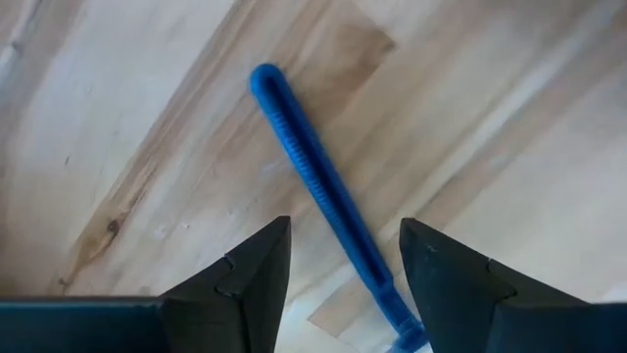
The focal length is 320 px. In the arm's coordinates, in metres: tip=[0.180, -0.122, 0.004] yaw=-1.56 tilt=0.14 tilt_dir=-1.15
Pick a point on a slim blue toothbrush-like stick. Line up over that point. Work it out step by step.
Slim blue toothbrush-like stick: pixel (318, 196)
Where the gripper would land: (339, 222)
Offset right in the picture ~ -0.008 m
Offset up in the picture ~ 0.011 m
Picture right, in the arm's axes = (cos(yaw), sin(yaw)) = (cos(-1.56), sin(-1.56)) = (0.011, -1.000)
Picture up, in the arm's axes = (-sin(yaw), cos(yaw)) = (1.000, 0.011)
Move = offset right * picture right + offset up * picture up = -0.008 * (0.011, -1.000) + 0.011 * (1.000, 0.011) = (0.011, 0.008) m
Goal = tip + move = (0.180, -0.122) + (0.011, 0.008) = (0.191, -0.114) m
Length of the move = sqrt(0.011**2 + 0.008**2) = 0.014 m
Lined up before the move (within 0.02 m)? 0.014 < 0.02, so yes
